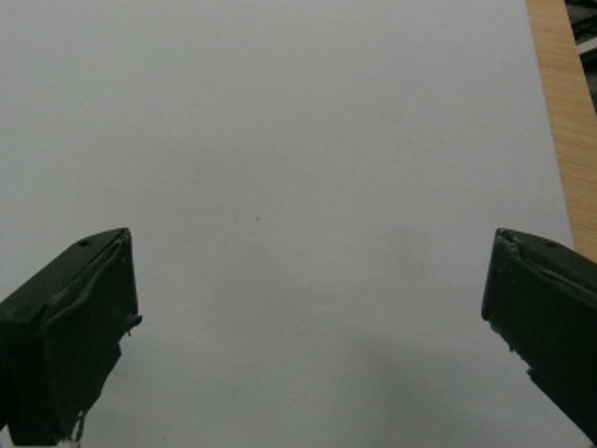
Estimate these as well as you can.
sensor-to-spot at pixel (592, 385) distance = 7 cm
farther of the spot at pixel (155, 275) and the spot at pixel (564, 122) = the spot at pixel (564, 122)
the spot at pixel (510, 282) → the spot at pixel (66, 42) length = 22 cm
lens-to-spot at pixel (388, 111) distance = 19 cm
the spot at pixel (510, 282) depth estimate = 9 cm
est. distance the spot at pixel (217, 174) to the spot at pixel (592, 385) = 13 cm
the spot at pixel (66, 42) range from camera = 20 cm
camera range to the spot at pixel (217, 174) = 16 cm
